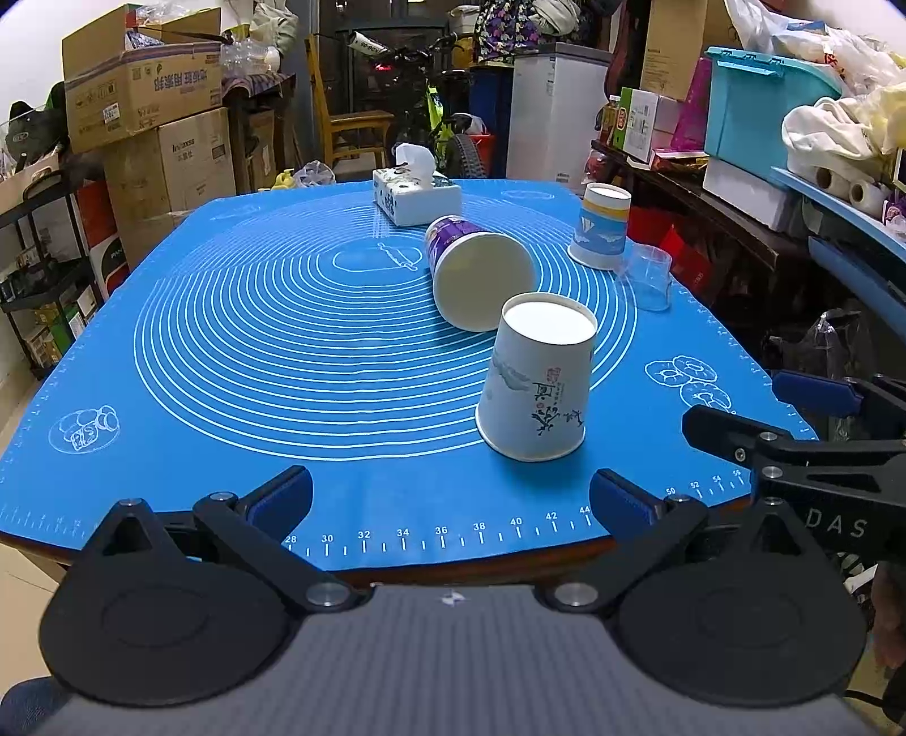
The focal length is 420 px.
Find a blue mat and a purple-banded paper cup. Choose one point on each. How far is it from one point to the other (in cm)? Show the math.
Blue mat: at (282, 339), depth ≈ 32.0 cm
Purple-banded paper cup: at (475, 278), depth ≈ 30.8 cm
Offset across the image ≈ 16.0 cm
Depth offset = 32.0 − 30.8 = 1.2 cm
Distance = √(offset across the image² + depth offset²) = √(16.0² + 1.2²) = 16.0 cm
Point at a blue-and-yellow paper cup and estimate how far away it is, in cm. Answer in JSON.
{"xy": [603, 232], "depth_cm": 41.5}
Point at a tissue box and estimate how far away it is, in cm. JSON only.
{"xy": [416, 195], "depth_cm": 48.5}
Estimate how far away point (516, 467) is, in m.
0.23
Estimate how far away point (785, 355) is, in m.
0.57
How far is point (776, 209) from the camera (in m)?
0.59
